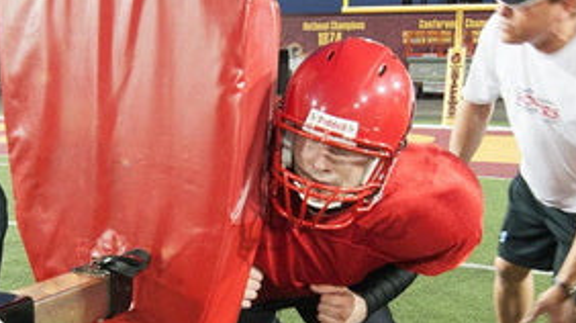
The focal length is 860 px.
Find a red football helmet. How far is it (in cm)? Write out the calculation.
Pixel: (340, 123)
Opposite edges: (305, 225), (374, 41)
Apparent size = √((374 - 305)² + (225 - 41)²) = 197 px
Actual size ≈ 34.7 cm
Depth = focal length · actual size / apparent size = 860 · 34.7 / 197 = 151.5 cm
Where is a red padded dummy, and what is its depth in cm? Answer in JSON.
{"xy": [156, 182], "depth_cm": 146.5}
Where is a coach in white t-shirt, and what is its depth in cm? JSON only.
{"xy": [560, 170], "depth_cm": 234.8}
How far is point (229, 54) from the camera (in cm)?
135.6
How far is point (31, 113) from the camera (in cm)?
153.5
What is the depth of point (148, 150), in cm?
145.4
